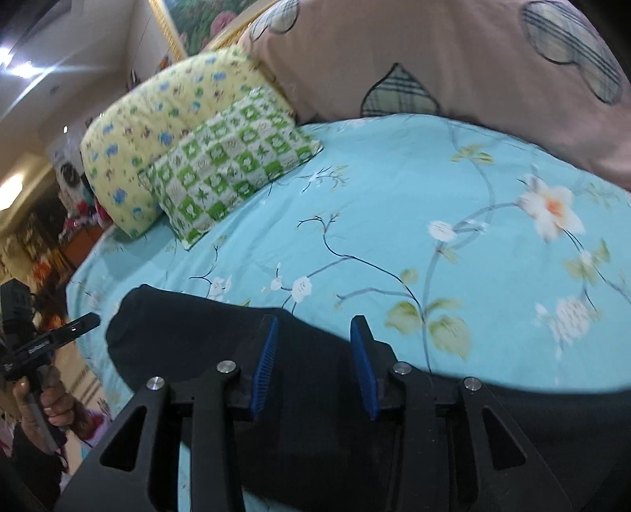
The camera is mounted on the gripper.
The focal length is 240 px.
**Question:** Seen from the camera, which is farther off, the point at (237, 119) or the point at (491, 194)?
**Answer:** the point at (237, 119)

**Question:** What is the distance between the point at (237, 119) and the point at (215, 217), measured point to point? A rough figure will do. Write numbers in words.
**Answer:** twenty-two centimetres

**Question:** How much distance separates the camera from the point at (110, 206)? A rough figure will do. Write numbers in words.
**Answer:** thirty-nine centimetres

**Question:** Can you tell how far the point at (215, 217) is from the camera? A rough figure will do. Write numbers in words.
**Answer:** forty-four centimetres

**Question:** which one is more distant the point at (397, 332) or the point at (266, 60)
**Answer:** the point at (266, 60)

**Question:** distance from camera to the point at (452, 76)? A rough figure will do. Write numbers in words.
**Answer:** twenty-six centimetres

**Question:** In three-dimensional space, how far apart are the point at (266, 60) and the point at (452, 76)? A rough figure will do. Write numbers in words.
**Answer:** forty-three centimetres

